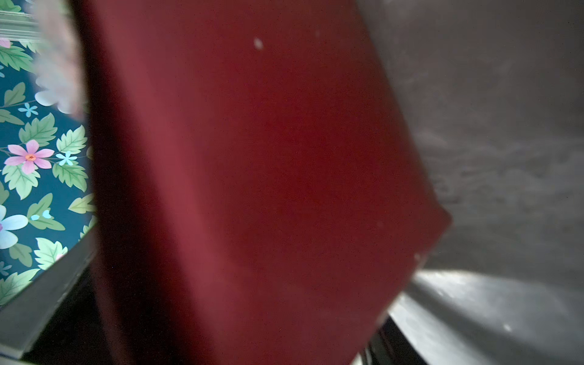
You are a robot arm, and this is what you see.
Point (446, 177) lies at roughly 6.8 centimeters from the camera.
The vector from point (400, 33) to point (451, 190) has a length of 5.2 centimeters.
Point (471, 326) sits 7.3 centimeters from the camera.
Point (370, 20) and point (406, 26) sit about 1.4 centimeters from each other.
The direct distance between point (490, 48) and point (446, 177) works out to 3.5 centimeters.
